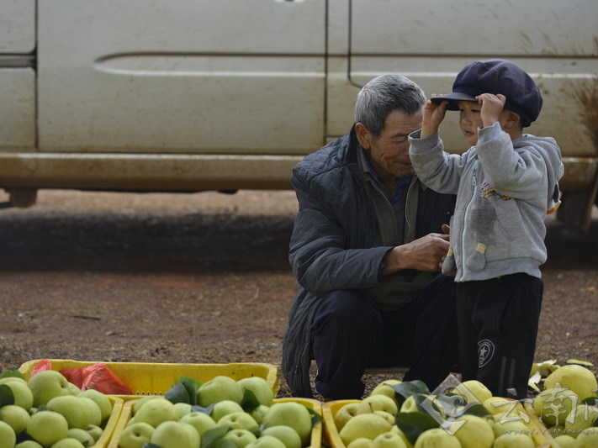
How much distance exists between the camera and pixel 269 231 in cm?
1554

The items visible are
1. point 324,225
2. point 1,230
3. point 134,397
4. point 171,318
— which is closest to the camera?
point 134,397

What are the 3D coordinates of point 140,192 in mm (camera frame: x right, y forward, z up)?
(-1077, 12365, 217)

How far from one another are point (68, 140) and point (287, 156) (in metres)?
1.36

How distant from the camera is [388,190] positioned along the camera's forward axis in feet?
22.1

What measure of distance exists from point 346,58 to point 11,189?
8.33ft

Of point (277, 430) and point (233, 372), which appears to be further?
point (233, 372)

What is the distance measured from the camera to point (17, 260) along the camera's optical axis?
13005 mm

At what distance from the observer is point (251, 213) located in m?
17.5

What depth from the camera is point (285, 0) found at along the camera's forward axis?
36.0 feet

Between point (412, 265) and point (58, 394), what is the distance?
1408 mm

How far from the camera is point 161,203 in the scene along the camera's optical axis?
1898 centimetres

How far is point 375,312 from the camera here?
6274mm

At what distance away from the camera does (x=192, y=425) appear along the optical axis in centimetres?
464

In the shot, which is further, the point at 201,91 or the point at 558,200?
the point at 201,91

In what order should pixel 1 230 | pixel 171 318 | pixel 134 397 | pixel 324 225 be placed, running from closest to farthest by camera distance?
pixel 134 397 < pixel 324 225 < pixel 171 318 < pixel 1 230

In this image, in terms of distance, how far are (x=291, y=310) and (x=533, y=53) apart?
4752 mm

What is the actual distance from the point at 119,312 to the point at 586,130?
314 centimetres

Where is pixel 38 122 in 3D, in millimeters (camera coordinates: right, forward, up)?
(-1612, 11279, 629)

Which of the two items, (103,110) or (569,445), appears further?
(103,110)

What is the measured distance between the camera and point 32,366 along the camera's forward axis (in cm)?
617

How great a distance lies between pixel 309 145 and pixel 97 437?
21.6 ft

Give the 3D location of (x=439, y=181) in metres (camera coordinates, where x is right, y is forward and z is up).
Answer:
(0.47, 6.07, 0.14)
